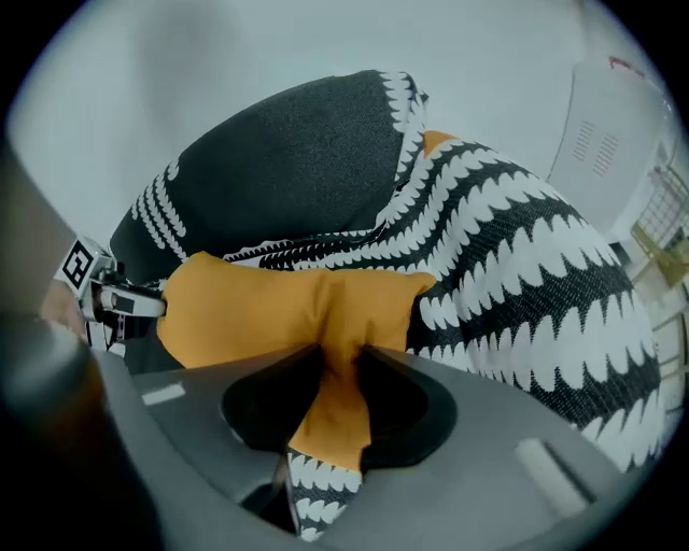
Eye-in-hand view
depth to pixel (258, 256): 36.7 cm
